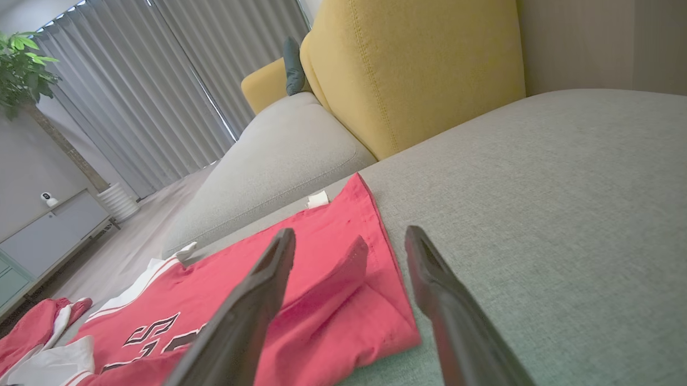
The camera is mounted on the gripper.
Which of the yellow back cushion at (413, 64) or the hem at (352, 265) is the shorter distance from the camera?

hem

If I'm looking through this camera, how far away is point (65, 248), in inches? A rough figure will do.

84

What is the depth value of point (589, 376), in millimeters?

111

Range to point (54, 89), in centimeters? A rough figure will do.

311

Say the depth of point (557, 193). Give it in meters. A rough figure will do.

0.21

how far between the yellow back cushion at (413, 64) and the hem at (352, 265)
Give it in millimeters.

423

